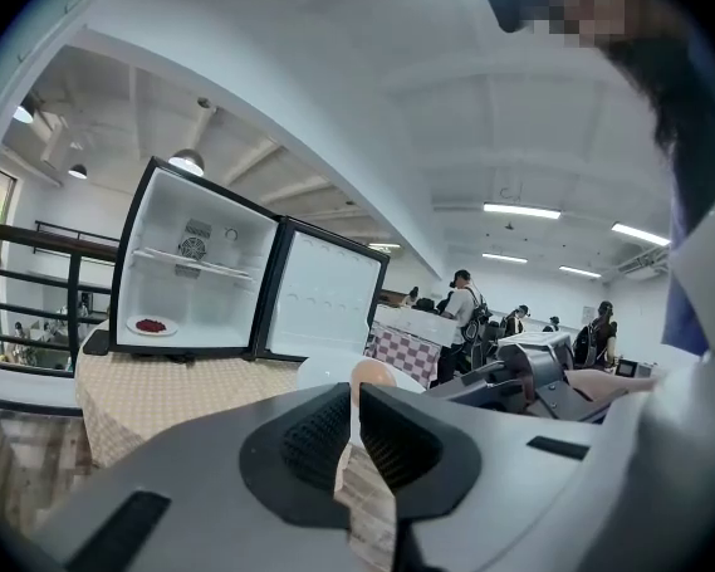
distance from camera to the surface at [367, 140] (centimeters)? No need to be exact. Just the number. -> 203
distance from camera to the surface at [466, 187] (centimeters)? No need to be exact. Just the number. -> 323
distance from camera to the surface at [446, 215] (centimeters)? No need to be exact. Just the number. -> 427
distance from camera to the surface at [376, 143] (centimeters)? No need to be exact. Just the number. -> 216
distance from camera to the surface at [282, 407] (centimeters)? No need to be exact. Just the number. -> 7
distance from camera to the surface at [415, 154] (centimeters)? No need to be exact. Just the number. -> 285
